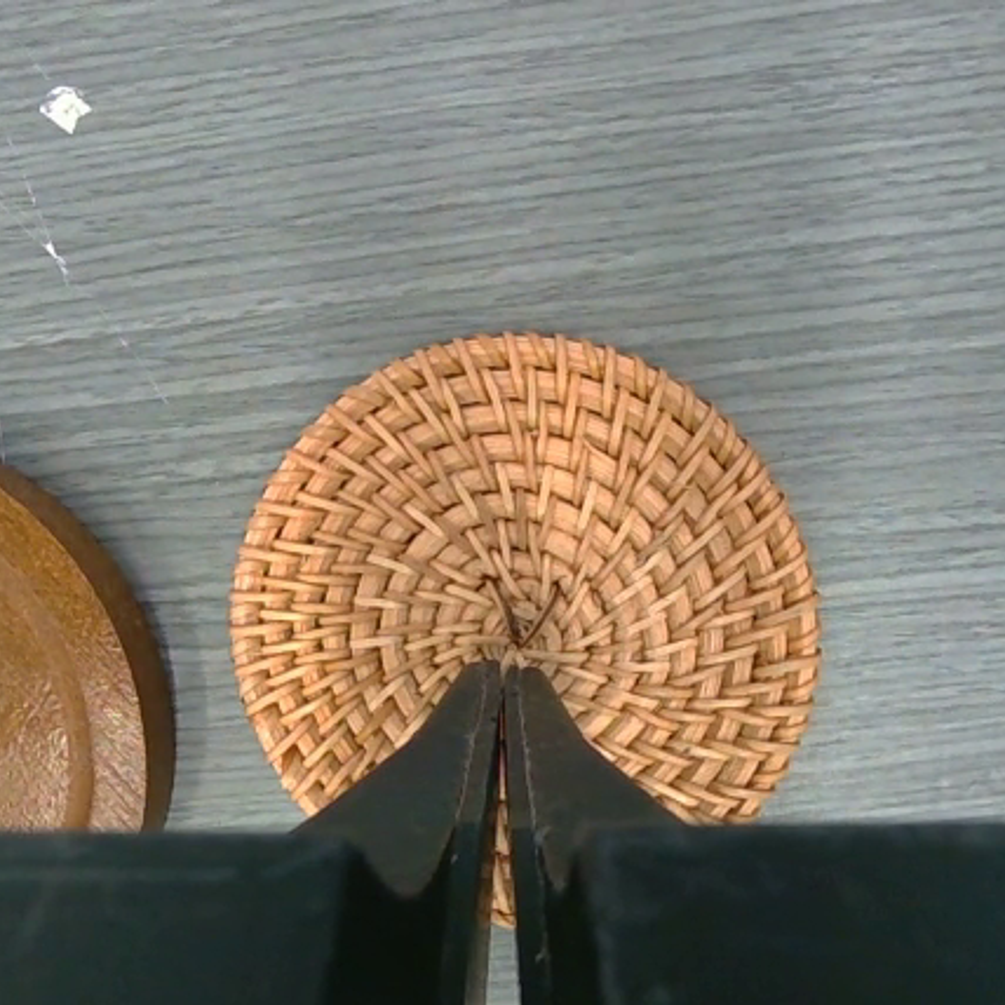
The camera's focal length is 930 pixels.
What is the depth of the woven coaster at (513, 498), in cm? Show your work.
Actual size ≈ 9.5 cm
Edges: (238, 569), (813, 583)
Apparent size = √((813 − 238)² + (583 − 569)²) = 575 px
Depth = focal length × actual size ÷ apparent size = 930 × 9.5 ÷ 575 = 15.4 cm
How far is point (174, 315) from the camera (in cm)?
15.5
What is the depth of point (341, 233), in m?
0.15
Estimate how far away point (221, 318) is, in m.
0.15
